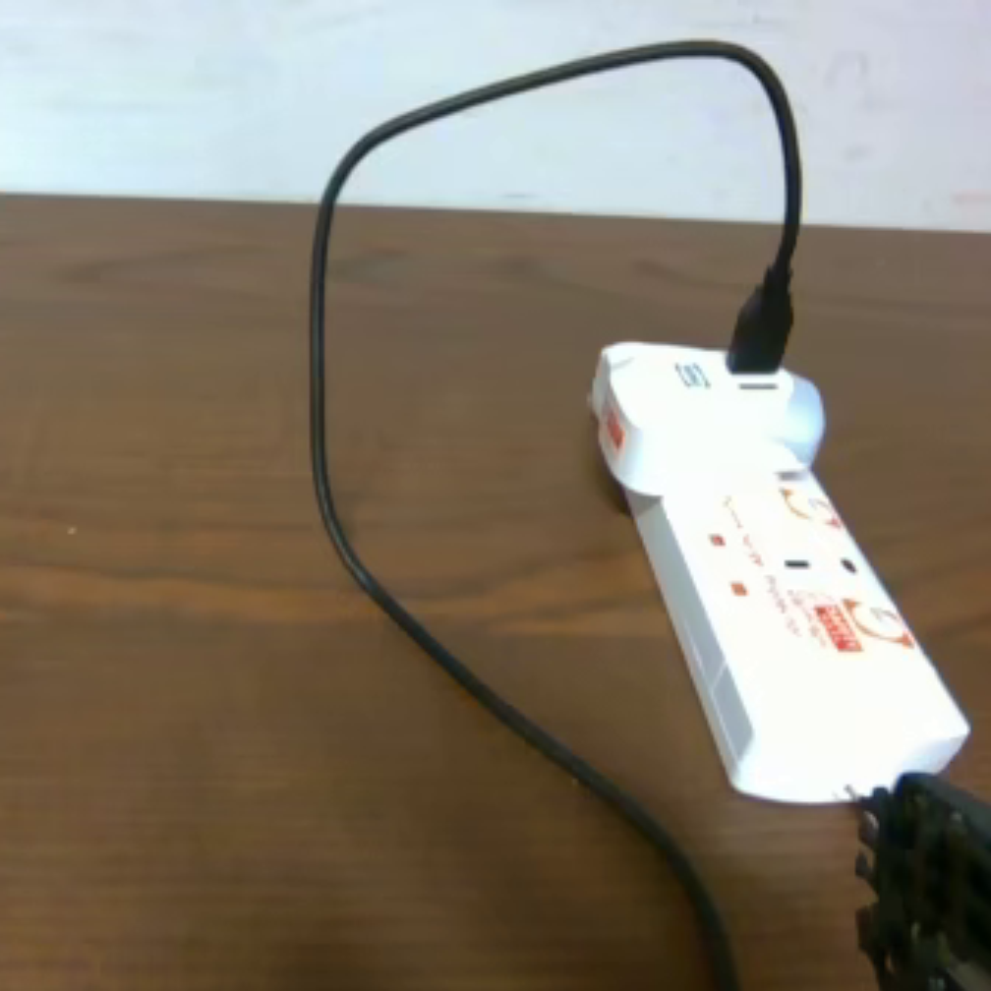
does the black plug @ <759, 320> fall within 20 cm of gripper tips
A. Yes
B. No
B
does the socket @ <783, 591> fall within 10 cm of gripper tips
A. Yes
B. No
B
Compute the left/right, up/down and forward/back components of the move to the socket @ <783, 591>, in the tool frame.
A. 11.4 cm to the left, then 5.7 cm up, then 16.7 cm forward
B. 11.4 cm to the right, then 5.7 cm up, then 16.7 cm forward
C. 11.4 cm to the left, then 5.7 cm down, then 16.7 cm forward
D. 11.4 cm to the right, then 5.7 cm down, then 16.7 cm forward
D
